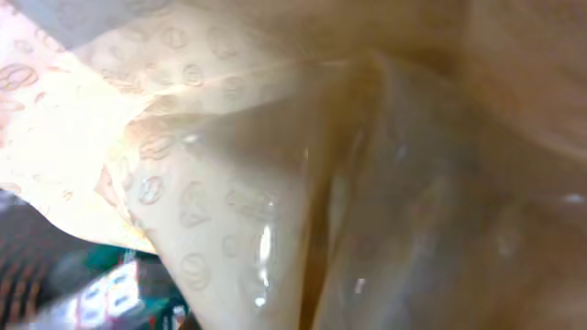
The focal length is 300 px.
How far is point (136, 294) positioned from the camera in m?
0.358

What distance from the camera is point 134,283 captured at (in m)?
0.361
